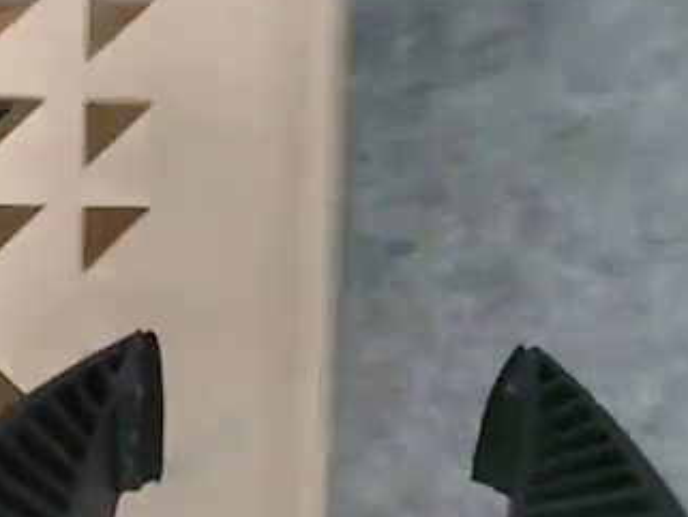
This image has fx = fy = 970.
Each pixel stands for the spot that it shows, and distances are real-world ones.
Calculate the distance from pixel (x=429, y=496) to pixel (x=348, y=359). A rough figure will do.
Straight line: 41 mm.

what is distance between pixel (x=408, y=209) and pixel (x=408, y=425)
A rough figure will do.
Around 54 mm.

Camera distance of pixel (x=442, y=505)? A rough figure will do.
Pixel (x=442, y=505) sits about 253 mm away.

